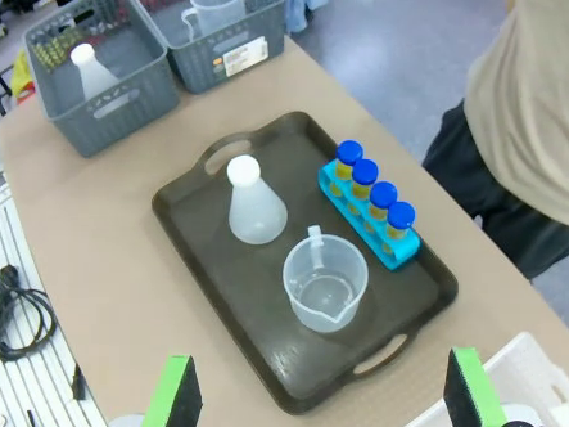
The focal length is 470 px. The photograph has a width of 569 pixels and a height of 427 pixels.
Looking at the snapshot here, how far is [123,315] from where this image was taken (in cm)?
64.1

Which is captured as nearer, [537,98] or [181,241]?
[537,98]

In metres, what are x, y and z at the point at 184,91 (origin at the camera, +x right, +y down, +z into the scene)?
(-0.185, -0.222, 0.825)

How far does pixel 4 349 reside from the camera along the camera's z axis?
75.9 centimetres

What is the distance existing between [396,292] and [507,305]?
164mm

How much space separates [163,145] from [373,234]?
15.09 inches

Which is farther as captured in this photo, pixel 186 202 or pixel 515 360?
pixel 186 202

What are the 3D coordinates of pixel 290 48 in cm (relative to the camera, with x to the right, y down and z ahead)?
(0.9, -31.5, 85.5)

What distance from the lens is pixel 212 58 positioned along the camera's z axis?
0.757 m

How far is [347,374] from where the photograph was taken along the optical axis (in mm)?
568

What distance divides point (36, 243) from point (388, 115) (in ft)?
4.996

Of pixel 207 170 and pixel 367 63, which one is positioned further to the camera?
pixel 367 63

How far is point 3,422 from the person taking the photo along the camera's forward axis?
685 millimetres

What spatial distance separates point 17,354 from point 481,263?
32.17 inches

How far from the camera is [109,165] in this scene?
2.512 feet

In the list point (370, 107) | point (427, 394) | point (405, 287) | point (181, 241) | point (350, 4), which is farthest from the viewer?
point (350, 4)

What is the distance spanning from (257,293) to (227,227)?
114 millimetres

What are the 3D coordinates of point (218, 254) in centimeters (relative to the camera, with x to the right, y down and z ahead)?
(-9.5, 5.8, 66.7)

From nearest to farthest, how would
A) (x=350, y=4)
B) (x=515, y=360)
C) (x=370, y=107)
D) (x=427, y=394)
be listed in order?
1. (x=515, y=360)
2. (x=427, y=394)
3. (x=370, y=107)
4. (x=350, y=4)

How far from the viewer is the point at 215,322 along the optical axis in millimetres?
626

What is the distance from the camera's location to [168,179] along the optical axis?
2.426 ft

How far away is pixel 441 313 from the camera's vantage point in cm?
57.4

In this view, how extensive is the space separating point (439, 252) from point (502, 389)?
0.700ft
